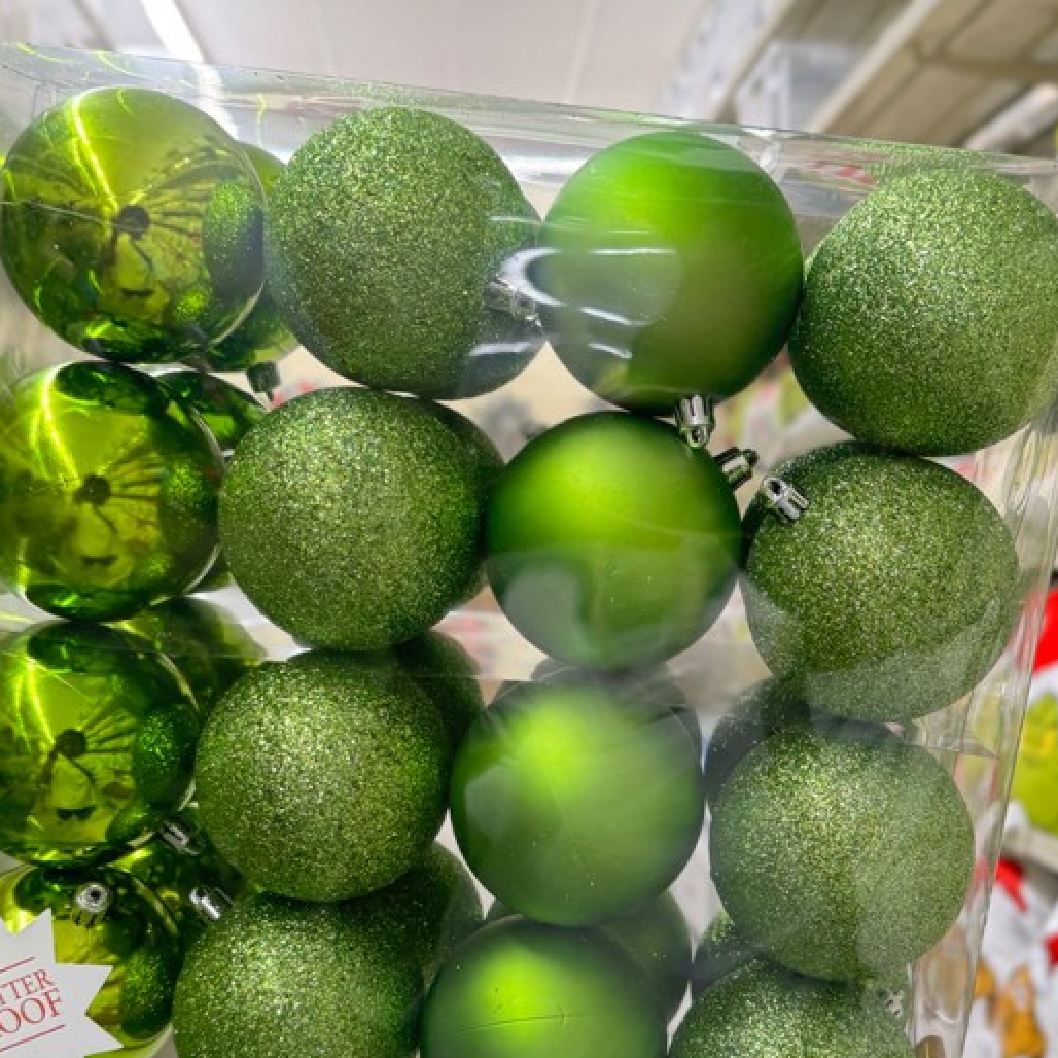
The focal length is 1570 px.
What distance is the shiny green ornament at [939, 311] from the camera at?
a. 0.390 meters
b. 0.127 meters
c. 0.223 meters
a. 0.390 meters
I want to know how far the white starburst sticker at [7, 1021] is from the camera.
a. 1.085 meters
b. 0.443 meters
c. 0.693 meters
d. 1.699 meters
b. 0.443 meters
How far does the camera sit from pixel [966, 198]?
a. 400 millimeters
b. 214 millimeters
a. 400 millimeters
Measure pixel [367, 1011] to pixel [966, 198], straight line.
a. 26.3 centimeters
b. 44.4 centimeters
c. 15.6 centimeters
a. 26.3 centimeters
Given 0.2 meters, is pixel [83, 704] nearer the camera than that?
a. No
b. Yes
a. No
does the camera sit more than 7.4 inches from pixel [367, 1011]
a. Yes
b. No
a. Yes
